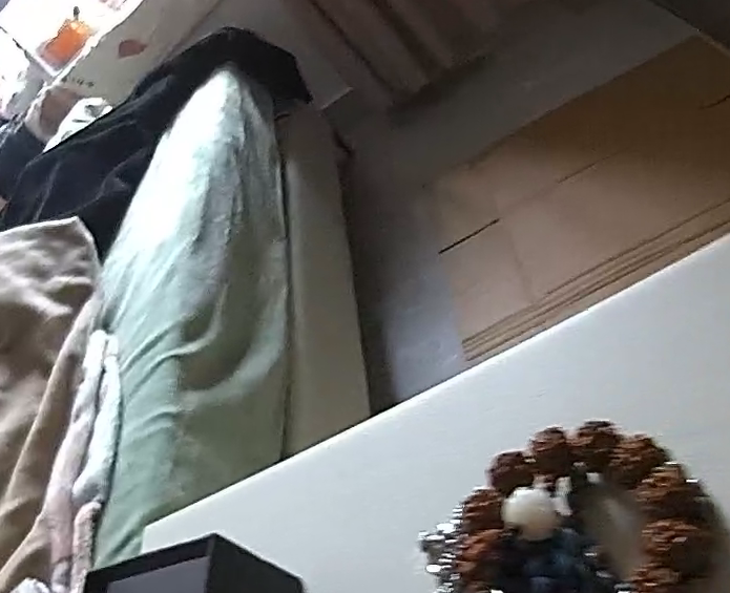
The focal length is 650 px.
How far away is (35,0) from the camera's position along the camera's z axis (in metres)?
1.928

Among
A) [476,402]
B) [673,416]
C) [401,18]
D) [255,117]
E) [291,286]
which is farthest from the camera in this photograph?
[401,18]

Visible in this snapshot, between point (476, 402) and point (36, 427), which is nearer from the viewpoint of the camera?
point (476, 402)

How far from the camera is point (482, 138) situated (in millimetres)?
1327

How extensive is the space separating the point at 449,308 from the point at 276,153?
392 mm

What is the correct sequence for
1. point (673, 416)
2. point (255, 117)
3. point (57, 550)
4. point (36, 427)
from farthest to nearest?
point (255, 117), point (36, 427), point (57, 550), point (673, 416)

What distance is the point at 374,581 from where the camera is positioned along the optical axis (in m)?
0.263

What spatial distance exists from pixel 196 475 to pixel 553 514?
0.357 metres

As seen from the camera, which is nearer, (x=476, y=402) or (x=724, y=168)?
(x=476, y=402)

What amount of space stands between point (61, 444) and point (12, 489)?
6.0 cm

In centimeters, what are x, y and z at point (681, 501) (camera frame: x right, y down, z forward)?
(10.5, 6.1, 18.7)

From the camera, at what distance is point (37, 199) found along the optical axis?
1115mm

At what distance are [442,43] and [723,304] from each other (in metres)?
1.385

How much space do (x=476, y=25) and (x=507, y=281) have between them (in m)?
0.796

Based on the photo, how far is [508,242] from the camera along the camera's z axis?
107.0 cm

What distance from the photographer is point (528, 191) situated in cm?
112.4

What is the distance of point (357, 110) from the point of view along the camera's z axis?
5.530 feet

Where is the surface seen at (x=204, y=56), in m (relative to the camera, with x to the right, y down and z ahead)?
(-0.295, -0.478, 1.170)

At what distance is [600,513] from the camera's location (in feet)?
0.727

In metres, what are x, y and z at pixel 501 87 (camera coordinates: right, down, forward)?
(0.309, -0.486, 1.407)

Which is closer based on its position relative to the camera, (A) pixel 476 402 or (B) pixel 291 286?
(A) pixel 476 402

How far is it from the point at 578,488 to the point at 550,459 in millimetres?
23

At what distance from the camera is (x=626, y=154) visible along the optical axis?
1.026 meters
